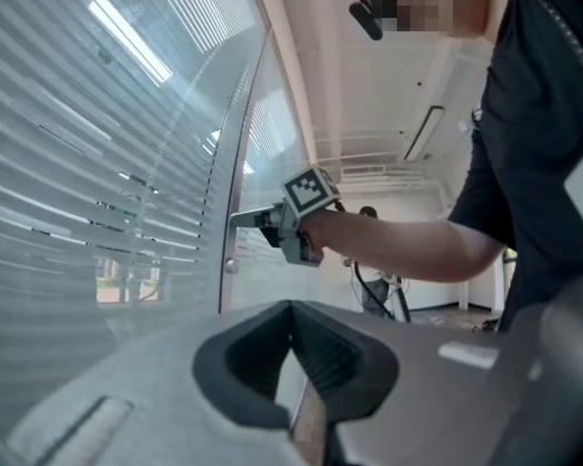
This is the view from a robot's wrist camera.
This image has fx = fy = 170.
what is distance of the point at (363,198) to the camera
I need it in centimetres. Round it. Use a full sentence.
The distance from the camera to the point at (363,198) is 386cm.
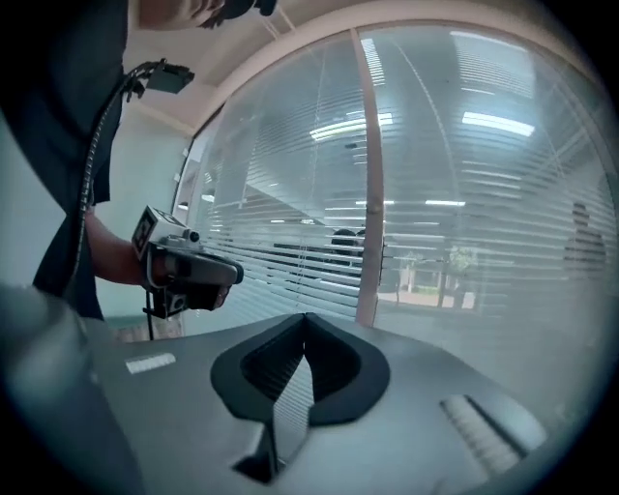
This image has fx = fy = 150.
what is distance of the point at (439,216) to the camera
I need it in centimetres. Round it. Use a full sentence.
The distance from the camera to the point at (439,216) is 21cm.
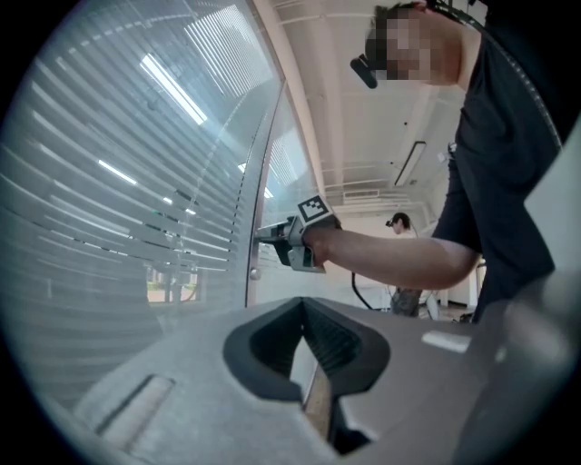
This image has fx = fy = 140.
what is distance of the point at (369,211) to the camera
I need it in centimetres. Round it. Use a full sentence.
The distance from the camera to the point at (369,211) is 349cm.
